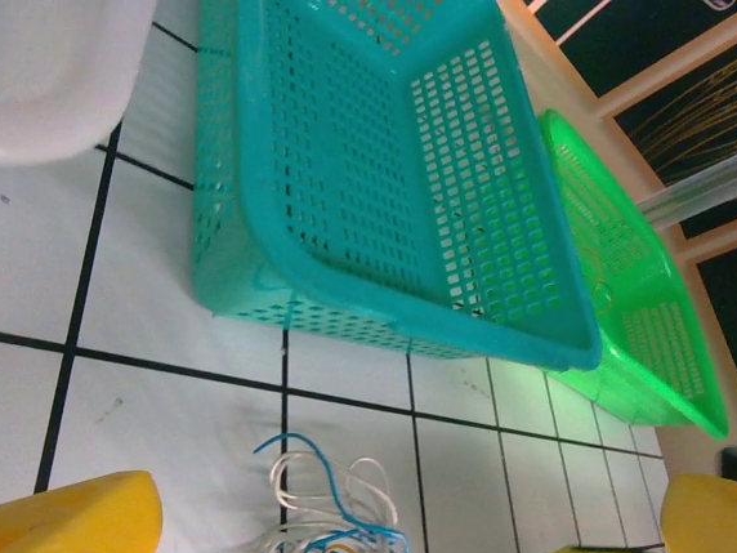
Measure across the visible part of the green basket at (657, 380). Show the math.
Actual span: about 35.5 cm
Opposite edges: (551, 110), (652, 424)
Span in the image = sqrt((652 - 551)^2 + (424 - 110)^2) = 330 px
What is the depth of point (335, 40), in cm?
41.8
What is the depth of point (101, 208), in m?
0.23
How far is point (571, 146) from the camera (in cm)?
52.1
